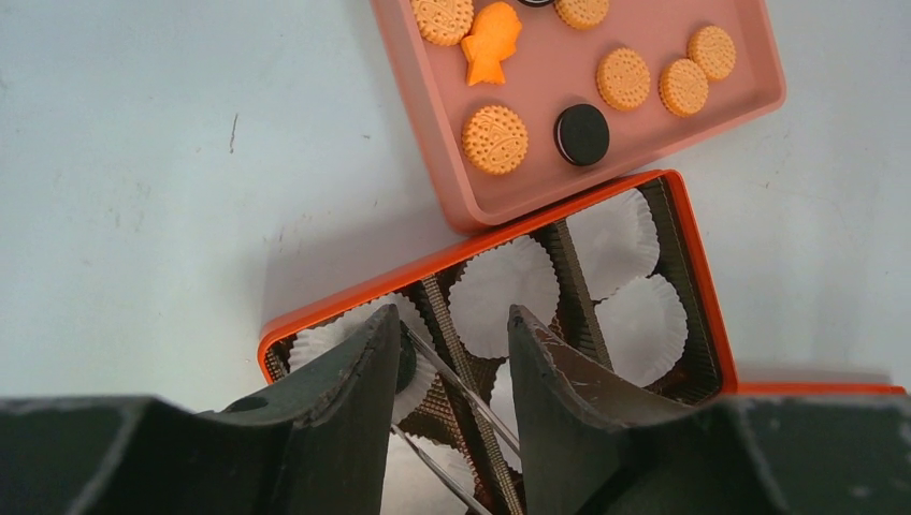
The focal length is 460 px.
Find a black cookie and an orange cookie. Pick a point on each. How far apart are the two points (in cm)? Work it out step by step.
Black cookie: pixel (580, 128), depth ≈ 34.8 cm
Orange cookie: pixel (494, 133), depth ≈ 32.2 cm
Difference across the image ≈ 6.8 cm
Depth difference = 34.8 − 32.2 = 2.6 cm
Total distance = √(difference across the image² + depth difference²) = √(6.8² + 2.6²) = 7.3 cm
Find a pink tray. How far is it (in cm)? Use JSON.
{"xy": [650, 26], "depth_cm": 38.7}
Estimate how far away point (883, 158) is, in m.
0.54
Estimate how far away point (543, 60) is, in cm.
34.9
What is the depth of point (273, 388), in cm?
8.3
